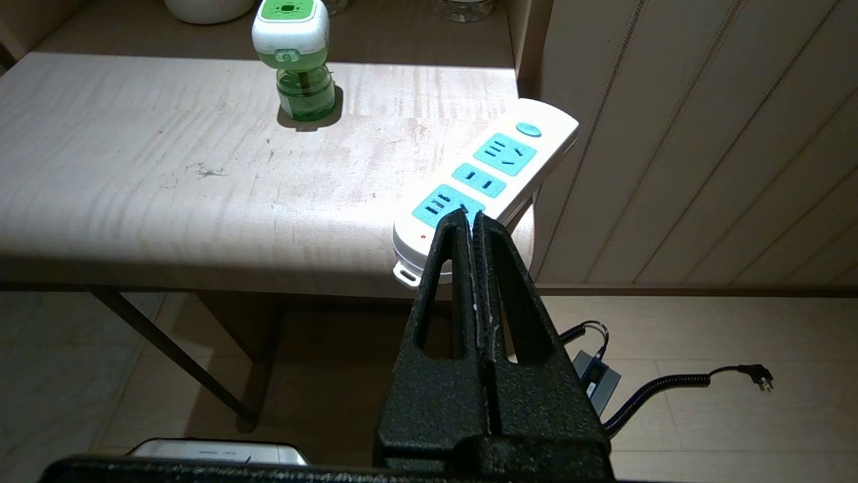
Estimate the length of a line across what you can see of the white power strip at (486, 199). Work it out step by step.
Real span ≈ 5.6 cm
Edge pixels: (451, 158), (506, 223)
Apparent span = √((506 - 451)² + (223 - 158)²) = 85 px
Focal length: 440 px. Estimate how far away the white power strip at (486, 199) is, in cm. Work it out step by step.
Distance = focal length × real span / apparent span = 440 × 5.6 / 85 = 29.0 cm
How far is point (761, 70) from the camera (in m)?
0.625
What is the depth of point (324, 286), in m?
0.316
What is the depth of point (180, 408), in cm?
92.2
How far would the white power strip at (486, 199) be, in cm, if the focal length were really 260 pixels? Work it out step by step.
Distance = focal length × real span / apparent span = 260 × 5.6 / 85 = 17.1 cm
